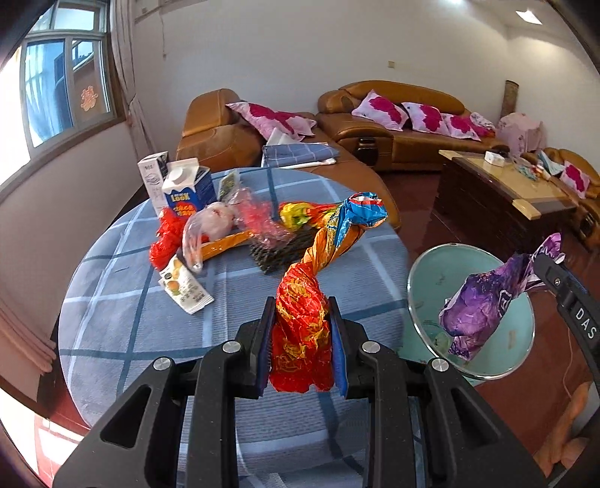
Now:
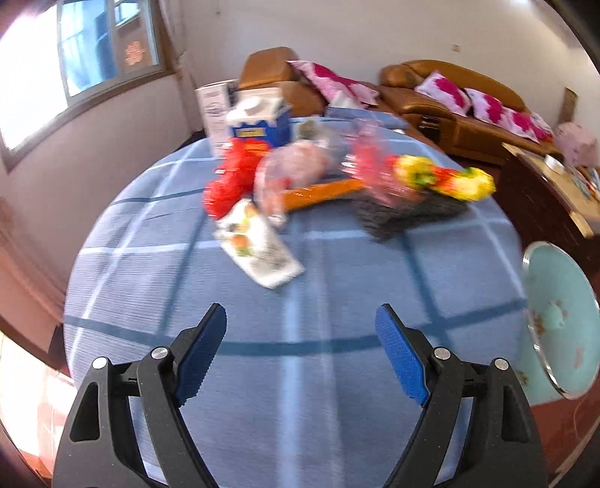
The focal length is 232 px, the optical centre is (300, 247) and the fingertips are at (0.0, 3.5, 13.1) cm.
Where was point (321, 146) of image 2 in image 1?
[232, 203]
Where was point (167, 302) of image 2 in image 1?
[132, 330]
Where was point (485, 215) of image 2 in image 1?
[369, 236]
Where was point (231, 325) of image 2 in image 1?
[171, 340]
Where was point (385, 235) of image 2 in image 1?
[269, 269]
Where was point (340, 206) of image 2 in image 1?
[242, 250]
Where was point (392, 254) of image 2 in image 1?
[275, 282]
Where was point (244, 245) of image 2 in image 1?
[176, 287]
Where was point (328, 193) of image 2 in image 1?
[232, 242]
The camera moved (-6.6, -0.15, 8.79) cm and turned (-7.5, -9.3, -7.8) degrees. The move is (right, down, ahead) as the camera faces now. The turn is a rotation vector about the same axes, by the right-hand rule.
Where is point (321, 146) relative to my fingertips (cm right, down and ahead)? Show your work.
Same point in image 1: (232, 203)
Lens distortion: too large to triangulate
Depth ≈ 27.1 cm
Right of the camera ≈ 2.7 cm
Down from the camera ≈ -12.6 cm
Offset = (right, down, depth) - fingertips = (2.7, -12.6, 27.1) - (0.0, 3.5, 13.1) = (2.7, -16.1, 14.0) cm
If I closed now, would that point be between the fingertips? no
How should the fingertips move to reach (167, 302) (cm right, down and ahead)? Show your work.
Same point in image 1: (132, 330)
Lens distortion: too large to triangulate
Depth ≈ 17.2 cm
Right of the camera ≈ -11.4 cm
Down from the camera ≈ 4.7 cm
Offset = (right, down, depth) - fingertips = (-11.4, 4.7, 17.2) - (0.0, 3.5, 13.1) = (-11.4, 1.2, 4.1) cm
If I closed now, would that point be between the fingertips? no
